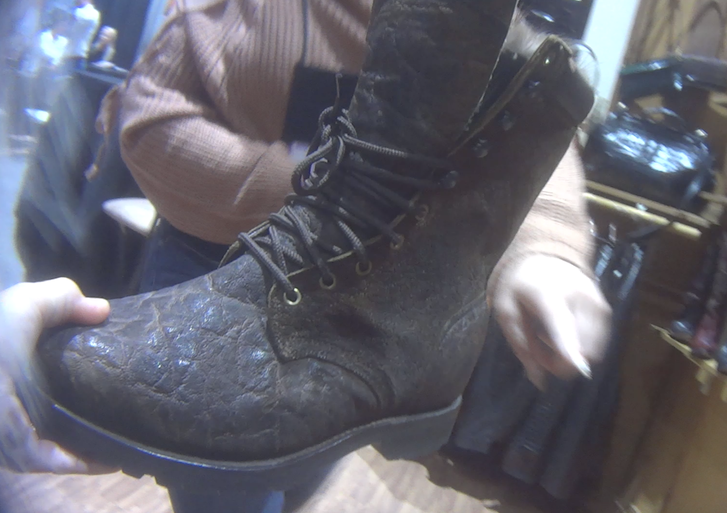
sensor-to-boot sole distance	47.5 centimetres
the boot sole long side	28.0 centimetres
